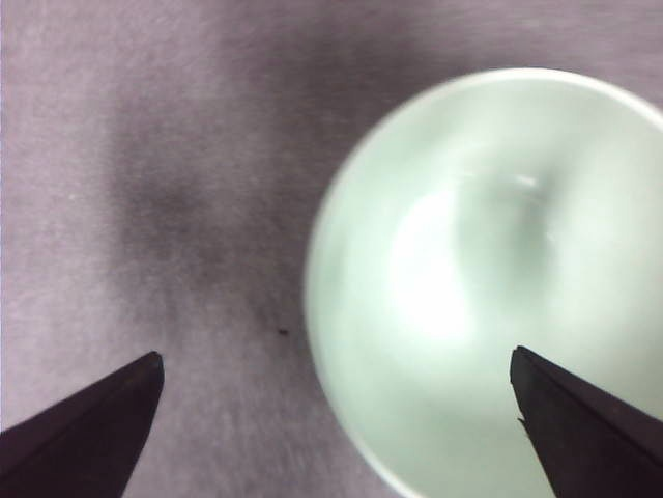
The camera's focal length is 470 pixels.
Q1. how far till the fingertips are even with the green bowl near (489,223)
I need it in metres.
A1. 0.084 m

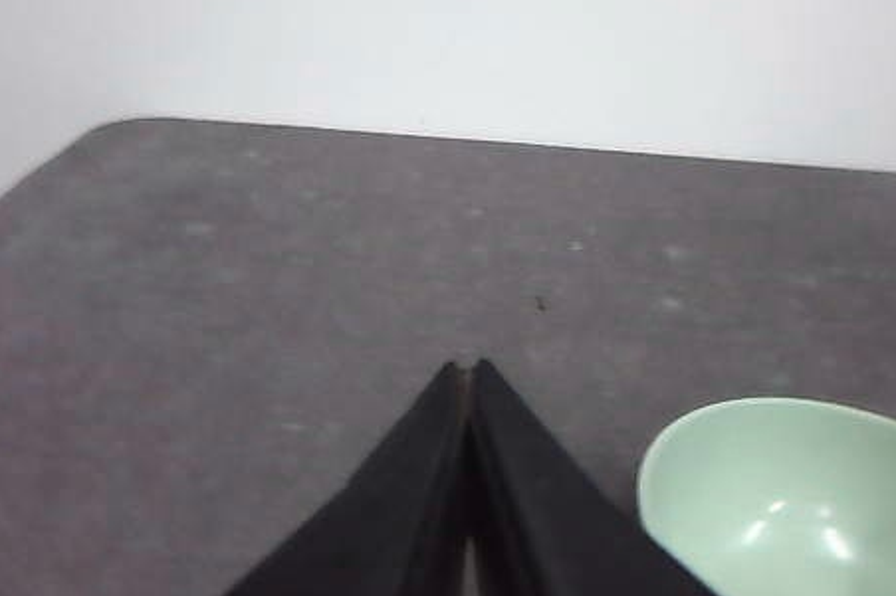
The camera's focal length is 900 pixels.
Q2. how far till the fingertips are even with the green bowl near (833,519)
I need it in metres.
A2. 0.162 m

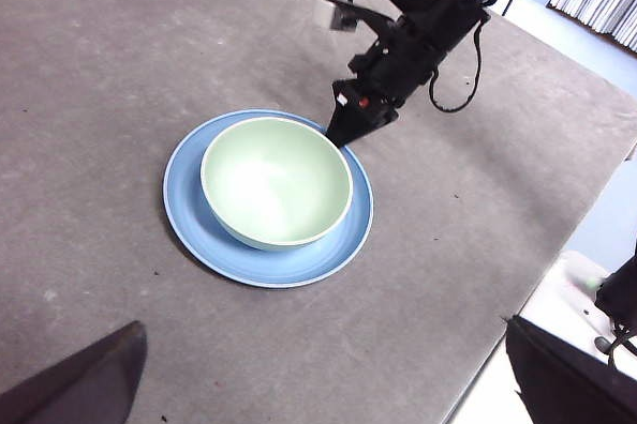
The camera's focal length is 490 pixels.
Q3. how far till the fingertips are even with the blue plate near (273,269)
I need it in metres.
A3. 0.291 m

